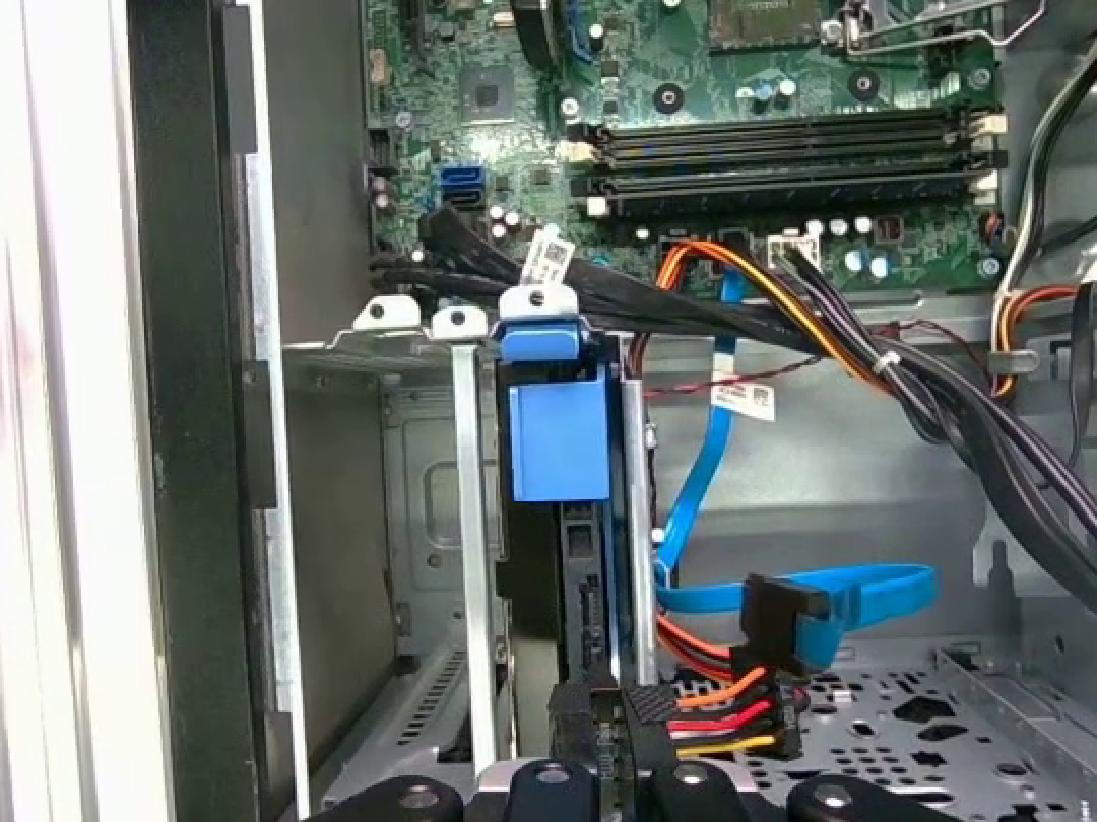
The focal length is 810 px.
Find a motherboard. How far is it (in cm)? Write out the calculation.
Pixel: (634, 84)
Edge pixels: (368, 104), (996, 104)
Size in pixels = 996 - 368 = 628 px
Real size ~ 24.3 cm
Depth = focal length * real size / size in pixels = 810 * 24.3 / 628 = 31.3 cm
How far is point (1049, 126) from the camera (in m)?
0.297
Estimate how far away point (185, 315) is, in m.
0.167
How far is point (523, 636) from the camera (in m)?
0.185
